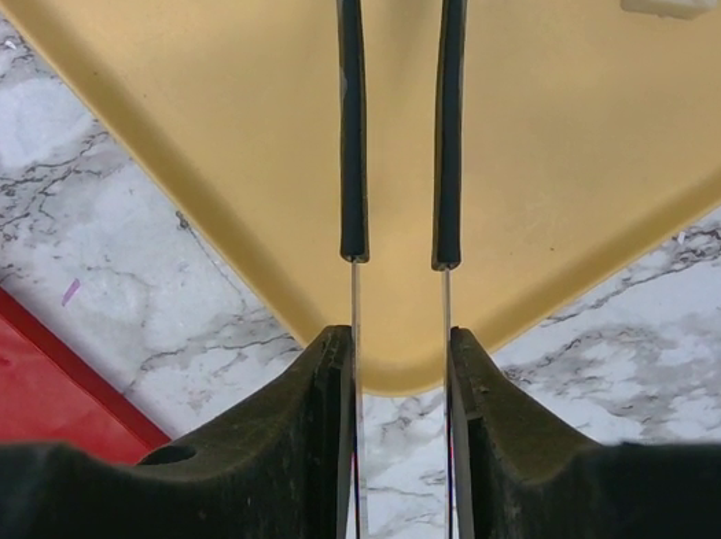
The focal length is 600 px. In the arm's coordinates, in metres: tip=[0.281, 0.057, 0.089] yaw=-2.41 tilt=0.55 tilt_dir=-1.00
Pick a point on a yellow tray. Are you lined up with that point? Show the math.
Yellow tray: at (636, 110)
Where the gripper would land: (390, 250)
Error right in the picture: about 0.087 m
Error up in the picture: about 0.048 m
Picture right, in the arm's axes = (cos(yaw), sin(yaw)) = (cos(-2.41), sin(-2.41)) = (-0.744, -0.668)
Picture up, in the arm's axes = (-sin(yaw), cos(yaw)) = (0.668, -0.744)
Move = error right * picture right + error up * picture up = 0.087 * (-0.744, -0.668) + 0.048 * (0.668, -0.744) = (-0.033, -0.094) m
Goal = tip + move = (0.281, 0.057) + (-0.033, -0.094) = (0.248, -0.037) m
Distance to move = sqrt((-0.033)^2 + (-0.094)^2) = 0.100 m
Lined up (within 0.02 m)? 0.100 >= 0.02, so no
